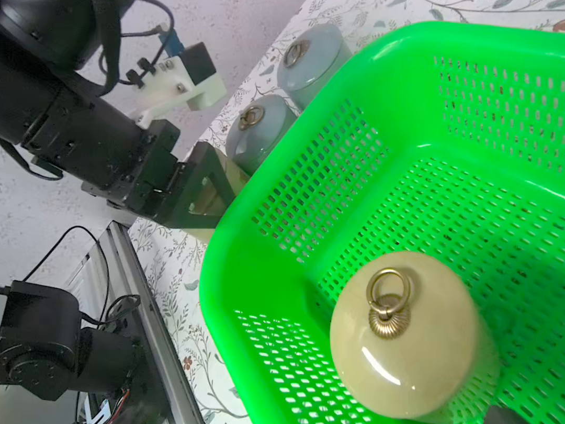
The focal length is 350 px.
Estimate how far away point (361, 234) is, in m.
0.34
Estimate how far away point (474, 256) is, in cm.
27.0
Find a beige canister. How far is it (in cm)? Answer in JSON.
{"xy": [413, 344], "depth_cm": 16.8}
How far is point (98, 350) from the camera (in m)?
0.38
